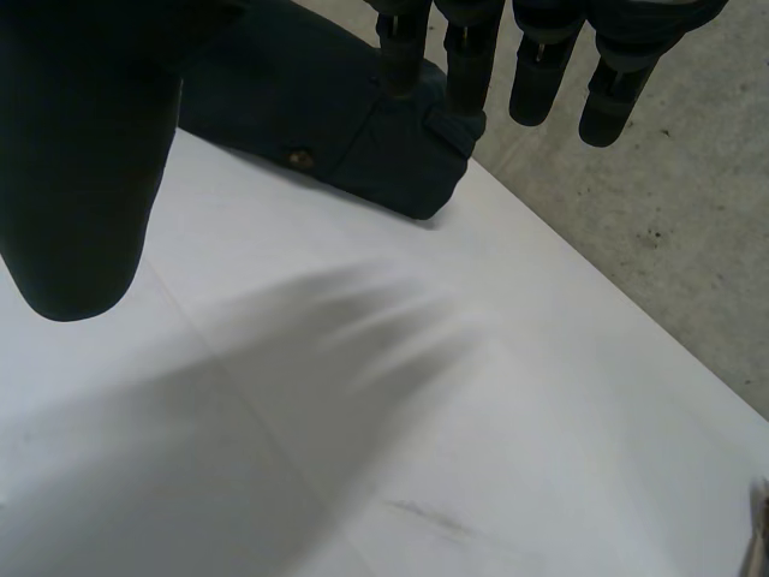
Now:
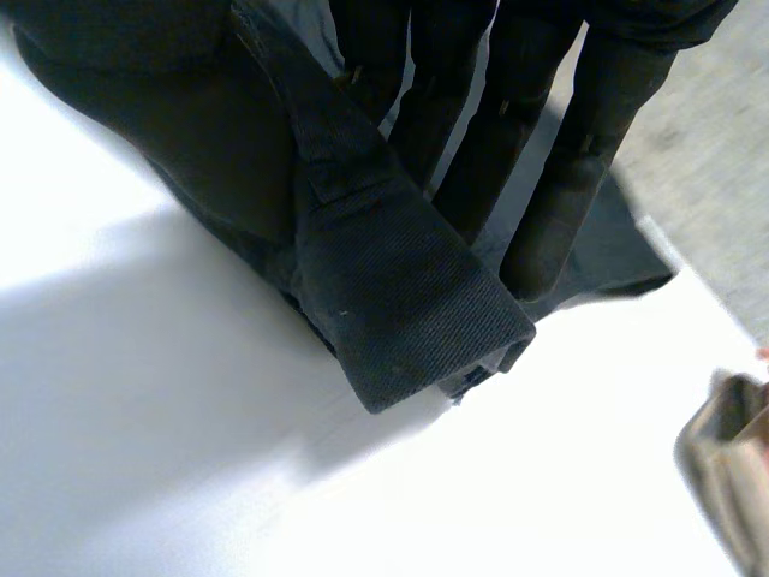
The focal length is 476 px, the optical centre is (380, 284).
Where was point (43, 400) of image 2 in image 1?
out of view
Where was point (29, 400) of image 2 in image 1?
out of view
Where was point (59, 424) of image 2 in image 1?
out of view
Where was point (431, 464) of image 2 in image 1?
out of view
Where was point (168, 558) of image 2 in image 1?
out of view
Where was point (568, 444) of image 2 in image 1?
out of view
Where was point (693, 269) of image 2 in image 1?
[704, 361]
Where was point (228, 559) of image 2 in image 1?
out of view
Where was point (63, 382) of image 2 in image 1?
out of view
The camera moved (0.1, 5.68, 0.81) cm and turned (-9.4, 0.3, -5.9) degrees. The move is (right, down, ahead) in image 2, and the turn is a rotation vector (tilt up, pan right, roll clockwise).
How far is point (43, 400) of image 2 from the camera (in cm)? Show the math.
Same point in image 1: out of view, so can't triangulate
Depth by eye ≈ 13.6 cm
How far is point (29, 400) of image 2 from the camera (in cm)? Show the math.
Same point in image 1: out of view, so can't triangulate
Depth by eye ≈ 13.5 cm
